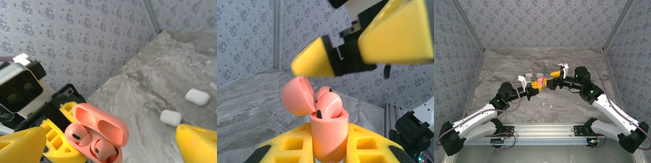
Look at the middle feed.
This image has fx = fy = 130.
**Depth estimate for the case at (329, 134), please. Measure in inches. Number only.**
2.6

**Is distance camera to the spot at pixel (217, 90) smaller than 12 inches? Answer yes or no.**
no

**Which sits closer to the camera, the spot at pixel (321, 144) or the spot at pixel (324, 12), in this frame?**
spot at pixel (321, 144)

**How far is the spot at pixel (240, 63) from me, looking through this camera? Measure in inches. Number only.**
26.4

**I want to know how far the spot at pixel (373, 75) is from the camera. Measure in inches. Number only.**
27.6

